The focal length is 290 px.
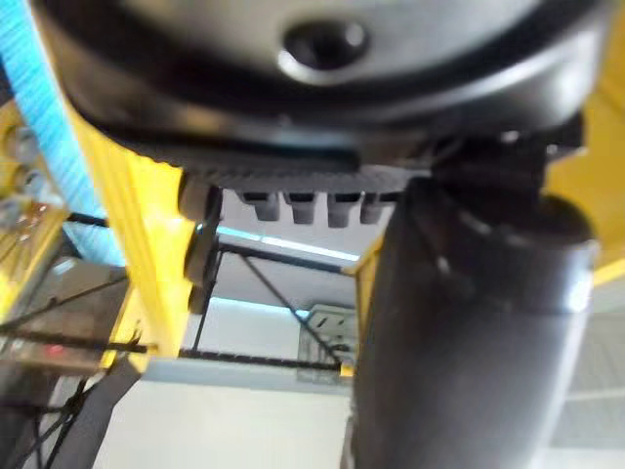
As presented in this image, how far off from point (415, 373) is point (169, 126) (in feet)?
0.21

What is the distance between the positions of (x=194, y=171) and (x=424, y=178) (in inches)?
2.01

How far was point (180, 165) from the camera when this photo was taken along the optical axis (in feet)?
0.21

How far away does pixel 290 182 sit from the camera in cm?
7.4

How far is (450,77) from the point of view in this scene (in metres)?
0.05

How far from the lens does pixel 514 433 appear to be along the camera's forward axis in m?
0.05

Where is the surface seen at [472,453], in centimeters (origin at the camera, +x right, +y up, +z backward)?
(2.7, -3.7, -5.3)

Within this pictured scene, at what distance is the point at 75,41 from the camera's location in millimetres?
45

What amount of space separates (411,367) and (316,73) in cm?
5.4

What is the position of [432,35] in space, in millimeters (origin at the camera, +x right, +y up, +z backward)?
(16, 33, -44)

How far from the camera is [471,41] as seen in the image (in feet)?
0.15

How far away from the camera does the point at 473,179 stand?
0.05 meters

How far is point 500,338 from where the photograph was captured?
0.05 meters

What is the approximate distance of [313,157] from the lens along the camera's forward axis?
0.198 feet

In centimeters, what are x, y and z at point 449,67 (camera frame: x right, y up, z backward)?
(2.0, 2.9, -4.6)

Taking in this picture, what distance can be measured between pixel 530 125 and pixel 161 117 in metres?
0.07

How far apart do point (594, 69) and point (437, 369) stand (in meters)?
0.05
